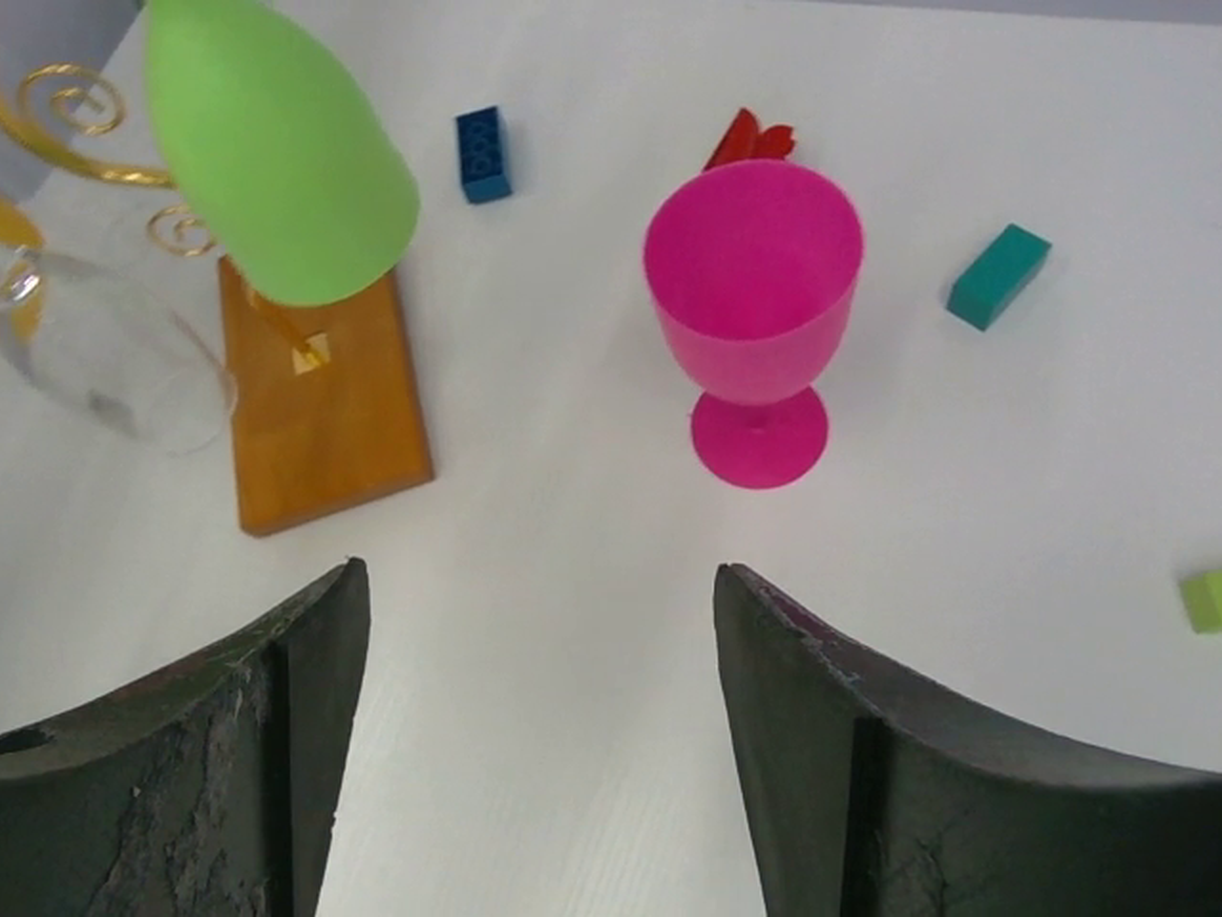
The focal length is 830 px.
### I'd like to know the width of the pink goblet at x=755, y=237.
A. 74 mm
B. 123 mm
A

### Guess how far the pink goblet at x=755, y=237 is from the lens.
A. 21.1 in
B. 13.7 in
B

